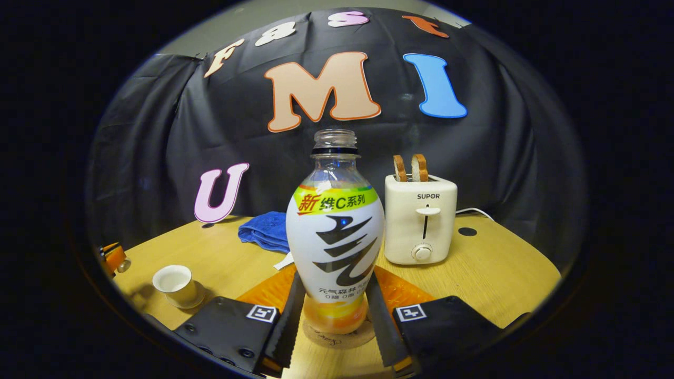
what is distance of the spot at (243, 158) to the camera 65.5 cm
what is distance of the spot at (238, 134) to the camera 62.1 cm
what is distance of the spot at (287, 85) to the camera 47.3 cm
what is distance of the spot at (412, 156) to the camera 49.9 cm
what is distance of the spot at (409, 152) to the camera 49.7 cm
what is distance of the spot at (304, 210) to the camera 8.6 cm
